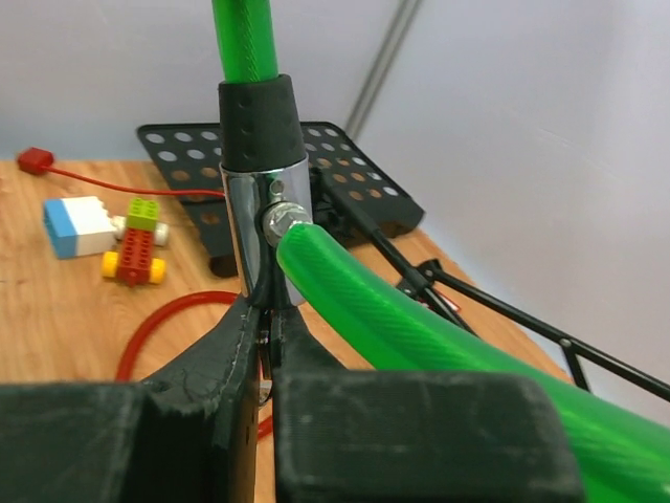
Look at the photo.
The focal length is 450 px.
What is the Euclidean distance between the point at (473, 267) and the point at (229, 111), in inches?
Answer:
roughly 28.4 in
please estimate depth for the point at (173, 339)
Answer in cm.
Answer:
roughly 43.6 cm
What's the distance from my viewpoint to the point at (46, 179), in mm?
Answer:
roughly 530 mm
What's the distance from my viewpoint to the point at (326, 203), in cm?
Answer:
roughly 63.2 cm
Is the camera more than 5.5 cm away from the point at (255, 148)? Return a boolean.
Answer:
true
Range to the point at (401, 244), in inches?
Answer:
roughly 29.5 in
